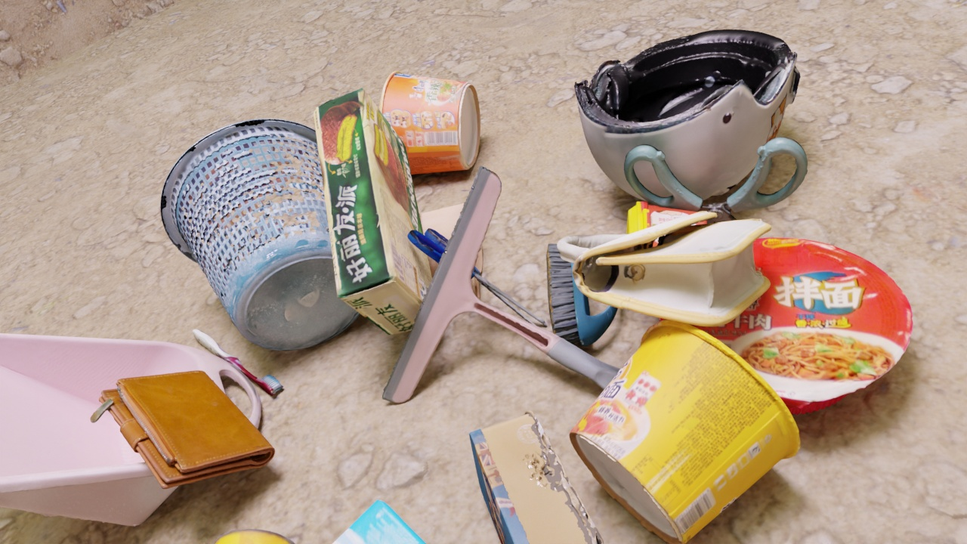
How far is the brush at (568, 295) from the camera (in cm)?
70.6
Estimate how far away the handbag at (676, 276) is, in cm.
57.1
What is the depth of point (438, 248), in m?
0.694
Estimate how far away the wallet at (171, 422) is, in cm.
62.2
